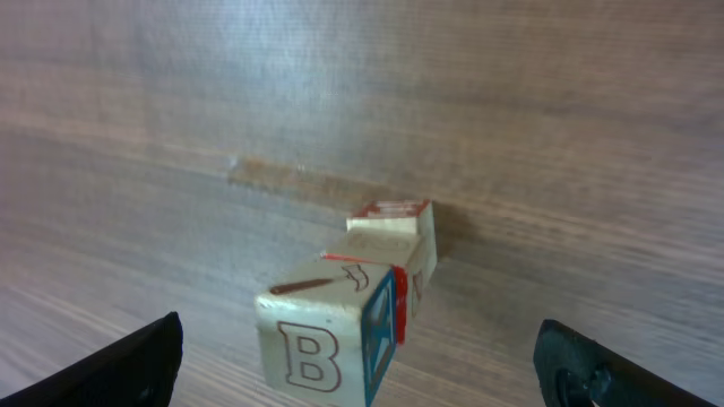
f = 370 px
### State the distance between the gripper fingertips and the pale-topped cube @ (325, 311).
The fingertips are 0.012 m from the pale-topped cube @ (325, 311).

